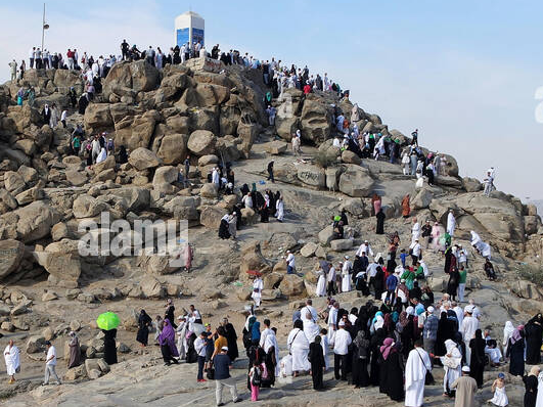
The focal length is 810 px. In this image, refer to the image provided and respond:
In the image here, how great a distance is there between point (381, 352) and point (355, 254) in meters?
9.23

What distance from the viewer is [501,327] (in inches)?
779

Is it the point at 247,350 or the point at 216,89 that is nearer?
the point at 247,350

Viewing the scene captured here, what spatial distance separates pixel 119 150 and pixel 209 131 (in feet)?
12.6

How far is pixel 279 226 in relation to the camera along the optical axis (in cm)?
2838

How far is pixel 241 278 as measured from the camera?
24696 millimetres

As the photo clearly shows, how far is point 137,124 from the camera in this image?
33965 mm

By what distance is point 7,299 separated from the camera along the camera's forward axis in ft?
78.9

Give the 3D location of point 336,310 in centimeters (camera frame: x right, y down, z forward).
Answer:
(136, 228, 1760)

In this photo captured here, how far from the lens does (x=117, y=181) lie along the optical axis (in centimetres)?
3070

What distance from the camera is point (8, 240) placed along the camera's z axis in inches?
1002

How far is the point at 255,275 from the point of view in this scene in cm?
2432

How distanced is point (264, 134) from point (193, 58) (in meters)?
5.50

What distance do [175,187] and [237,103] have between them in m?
8.20

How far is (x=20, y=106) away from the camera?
3434 centimetres

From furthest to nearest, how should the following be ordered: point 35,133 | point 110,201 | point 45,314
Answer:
point 35,133, point 110,201, point 45,314

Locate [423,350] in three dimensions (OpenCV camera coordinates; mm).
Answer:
(2706, 2663, 15095)

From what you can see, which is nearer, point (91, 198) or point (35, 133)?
point (91, 198)

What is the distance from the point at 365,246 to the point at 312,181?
938 centimetres

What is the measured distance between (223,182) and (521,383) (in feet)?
52.5

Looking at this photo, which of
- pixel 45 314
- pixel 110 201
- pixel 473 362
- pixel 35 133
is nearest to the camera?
pixel 473 362

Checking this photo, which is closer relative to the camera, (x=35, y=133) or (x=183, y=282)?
(x=183, y=282)

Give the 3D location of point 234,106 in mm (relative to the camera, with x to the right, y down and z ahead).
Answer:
(-1729, -4306, 37130)
